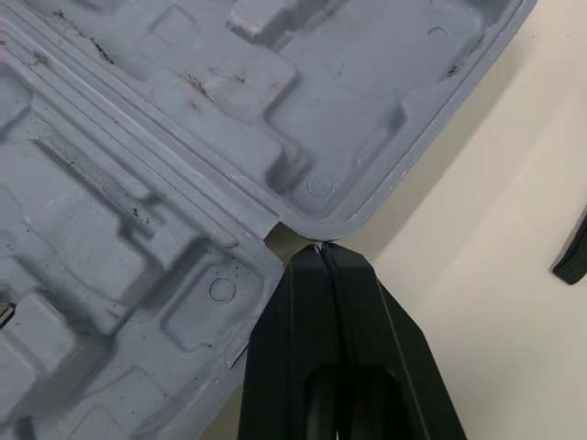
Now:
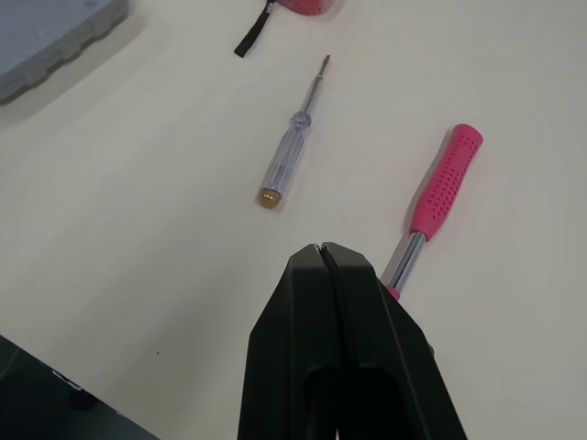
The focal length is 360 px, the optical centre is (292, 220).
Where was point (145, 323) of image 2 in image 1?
out of view
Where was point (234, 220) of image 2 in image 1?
out of view
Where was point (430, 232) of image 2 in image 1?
out of view
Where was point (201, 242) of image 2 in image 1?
out of view
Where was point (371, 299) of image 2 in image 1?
on the gripper
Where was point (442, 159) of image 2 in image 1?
out of view
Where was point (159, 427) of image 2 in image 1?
out of view
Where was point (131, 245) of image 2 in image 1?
out of view
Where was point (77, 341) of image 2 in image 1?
out of view
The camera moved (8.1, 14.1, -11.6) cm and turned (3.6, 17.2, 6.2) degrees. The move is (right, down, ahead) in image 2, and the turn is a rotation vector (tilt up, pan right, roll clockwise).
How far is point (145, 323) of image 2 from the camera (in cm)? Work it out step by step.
Match in image 1: out of view, so can't triangulate
Estimated depth ≈ 18.4 cm
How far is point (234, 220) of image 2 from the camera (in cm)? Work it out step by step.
Match in image 1: out of view, so can't triangulate
Estimated depth ≈ 21.2 cm
